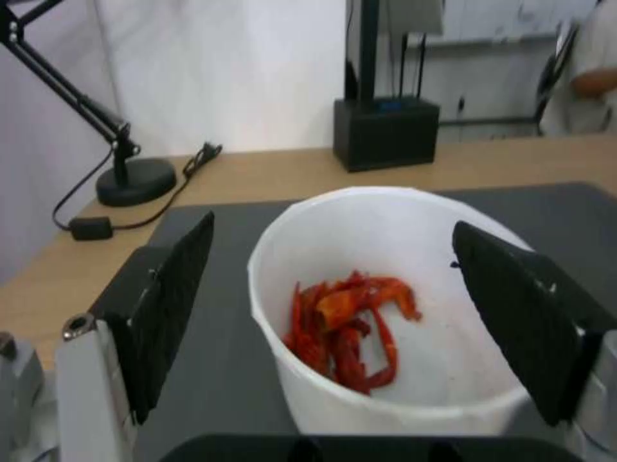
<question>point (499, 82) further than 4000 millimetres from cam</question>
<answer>no</answer>
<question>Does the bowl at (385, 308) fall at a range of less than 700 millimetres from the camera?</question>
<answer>yes</answer>
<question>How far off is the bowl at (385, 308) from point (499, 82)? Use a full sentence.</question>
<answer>A straight line from point (499, 82) to the bowl at (385, 308) would be 3267 millimetres long.</answer>
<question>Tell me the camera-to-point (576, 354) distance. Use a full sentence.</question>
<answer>In this image, the depth of point (576, 354) is roughly 73 millimetres.</answer>
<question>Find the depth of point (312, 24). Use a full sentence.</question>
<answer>Point (312, 24) is at a depth of 701 millimetres.</answer>
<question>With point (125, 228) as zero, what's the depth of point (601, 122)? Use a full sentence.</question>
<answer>Along the optical axis, point (601, 122) is offset behind point (125, 228) by 1173 millimetres.</answer>
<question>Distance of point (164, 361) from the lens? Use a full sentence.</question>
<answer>The estimated depth of point (164, 361) from the camera is 92 millimetres.</answer>
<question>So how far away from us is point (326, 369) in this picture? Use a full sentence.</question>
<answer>Point (326, 369) lies at roughly 264 millimetres from the camera.</answer>
